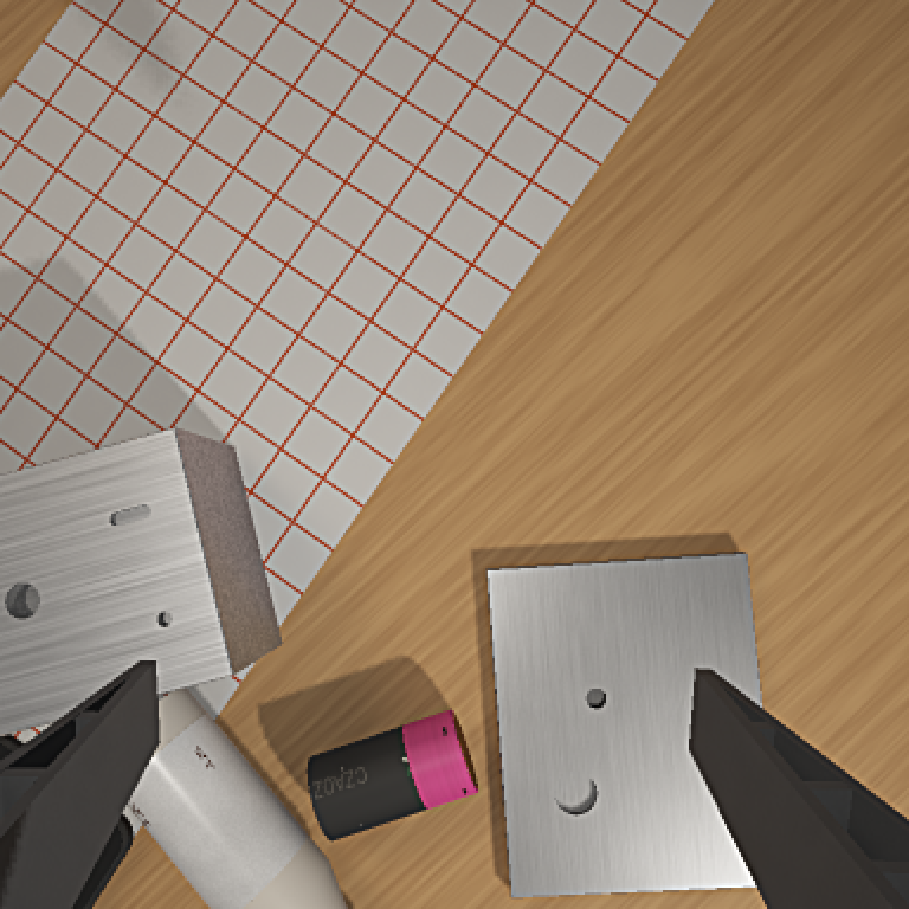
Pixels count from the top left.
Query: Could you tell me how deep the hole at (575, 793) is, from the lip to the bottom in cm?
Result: 0.3
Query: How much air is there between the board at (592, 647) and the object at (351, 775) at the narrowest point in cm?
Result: 1.0
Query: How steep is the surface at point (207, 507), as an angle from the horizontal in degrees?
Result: 90
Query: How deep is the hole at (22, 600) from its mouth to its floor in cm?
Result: 1.3
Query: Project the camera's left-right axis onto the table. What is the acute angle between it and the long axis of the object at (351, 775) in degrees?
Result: 19
